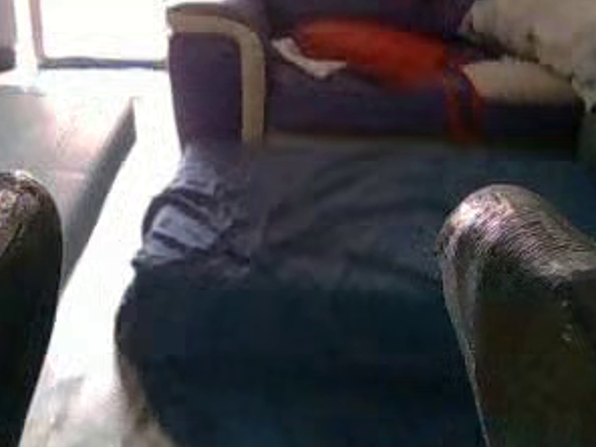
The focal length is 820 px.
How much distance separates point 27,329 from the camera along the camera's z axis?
85 mm

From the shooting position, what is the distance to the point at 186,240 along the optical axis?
1.289 meters

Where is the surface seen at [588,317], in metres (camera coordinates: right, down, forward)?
(0.025, 0.008, 0.076)

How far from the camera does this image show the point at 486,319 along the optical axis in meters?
0.094

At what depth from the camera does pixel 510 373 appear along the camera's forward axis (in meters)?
0.087

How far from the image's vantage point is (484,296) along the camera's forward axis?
0.311 ft

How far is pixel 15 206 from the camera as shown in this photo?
0.287ft

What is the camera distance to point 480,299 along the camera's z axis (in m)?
0.096

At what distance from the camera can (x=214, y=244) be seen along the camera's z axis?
128.9 centimetres

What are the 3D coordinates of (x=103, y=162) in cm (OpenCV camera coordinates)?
(-11.7, -3.7, 47.5)
